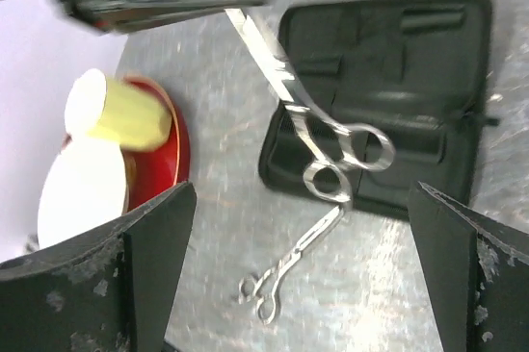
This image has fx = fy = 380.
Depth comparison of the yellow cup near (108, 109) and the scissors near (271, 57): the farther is the yellow cup.
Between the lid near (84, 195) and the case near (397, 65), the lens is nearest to the case.
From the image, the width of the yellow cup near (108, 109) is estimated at 72mm.
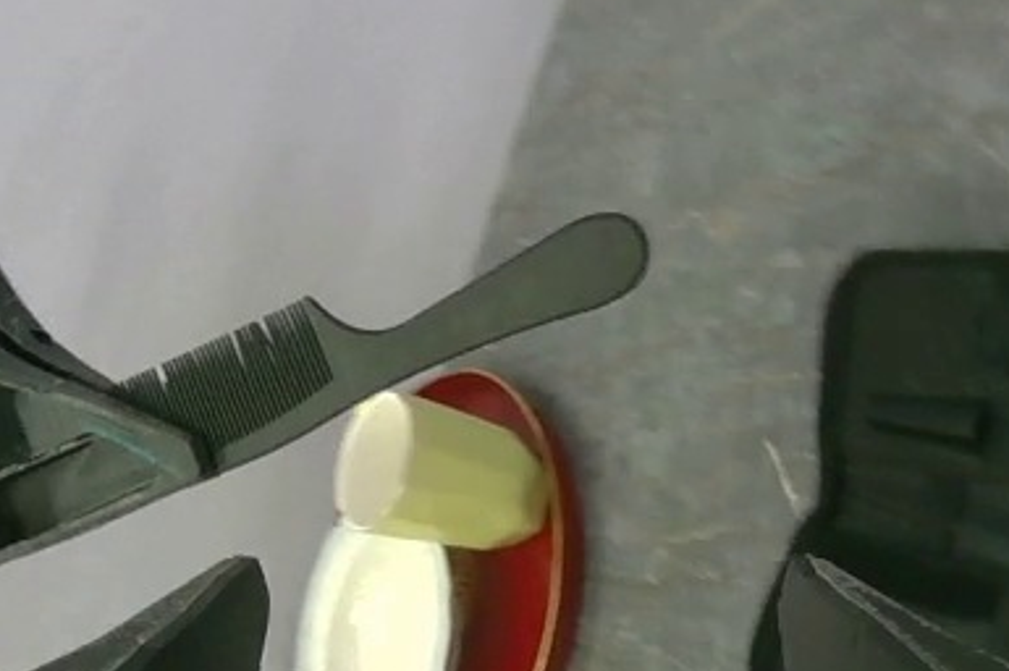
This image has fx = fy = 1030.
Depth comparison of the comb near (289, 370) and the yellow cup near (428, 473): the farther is the yellow cup.
